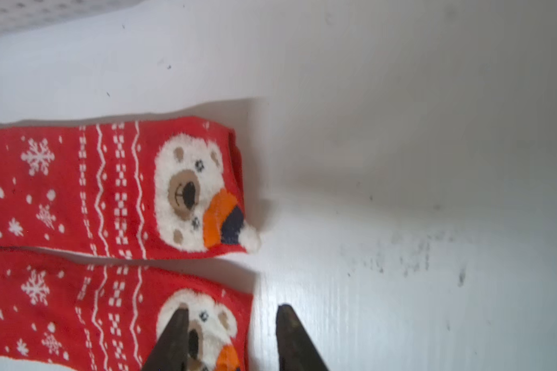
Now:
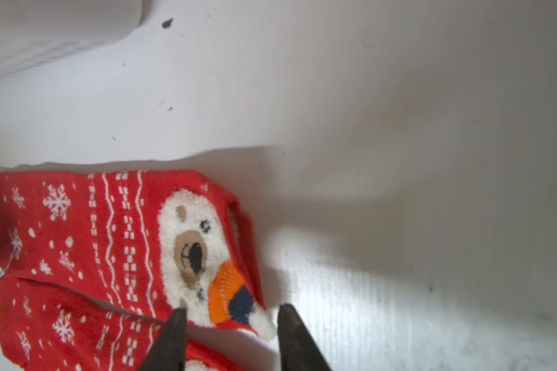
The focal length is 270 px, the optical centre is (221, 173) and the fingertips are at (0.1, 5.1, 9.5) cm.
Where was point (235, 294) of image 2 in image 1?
[227, 216]
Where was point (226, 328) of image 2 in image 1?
[216, 253]
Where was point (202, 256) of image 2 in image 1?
[195, 192]
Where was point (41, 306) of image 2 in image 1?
[5, 272]
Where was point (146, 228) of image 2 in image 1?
[141, 172]
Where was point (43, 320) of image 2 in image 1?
[7, 285]
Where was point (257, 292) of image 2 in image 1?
[245, 213]
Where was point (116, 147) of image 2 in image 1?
[109, 102]
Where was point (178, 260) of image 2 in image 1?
[172, 198]
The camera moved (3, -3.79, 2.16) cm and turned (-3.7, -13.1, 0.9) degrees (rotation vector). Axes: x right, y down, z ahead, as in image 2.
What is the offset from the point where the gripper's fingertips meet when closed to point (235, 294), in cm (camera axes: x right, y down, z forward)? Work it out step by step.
Same point in image 1: (227, 216)
Lens distortion: small
Corrected for the turn = (227, 216) rotated by (3.7, 13.1, -0.9) degrees = (290, 199)
Disparity in y = 199 - 294 = -95 px
Pixels from centre = 199 - 173 = 26 px
Depth = (focal length × move down - pixels from centre × move ahead) / disparity = (270 × (-3.79) - 26 × 2.16) / (-95) = (-1023.3 - 56.16) / (-95) = -1079.46 / (-95) = 11.4 cm
Right of the camera ≈ 0.6 cm
Down from the camera ≈ 4.8 cm
Offset = (right, down, depth) - fingertips = (0.6, 4.8, 11.4) - (0.1, 5.1, 9.5) = (0.5, -0.3, 1.9) cm
Is that point where the fingertips would close? no
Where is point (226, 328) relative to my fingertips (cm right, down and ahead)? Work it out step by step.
Same point in image 1: (216, 253)
Lens distortion: small
Corrected for the turn = (216, 253) rotated by (3.7, 13.1, -0.9) degrees = (279, 235)
Disparity in y = 235 - 328 = -93 px
Pixels from centre = 235 - 173 = 62 px
Depth = (focal length × move down - pixels from centre × move ahead) / disparity = (270 × (-3.79) - 62 × 2.16) / (-93) = (-1023.3 - 133.92) / (-93) = -1157.22 / (-93) = 12.4 cm
Right of the camera ≈ 0.2 cm
Down from the camera ≈ 6.7 cm
Offset = (right, down, depth) - fingertips = (0.2, 6.7, 12.4) - (0.1, 5.1, 9.5) = (0.1, 1.6, 2.9) cm
Is that point where the fingertips would close? no
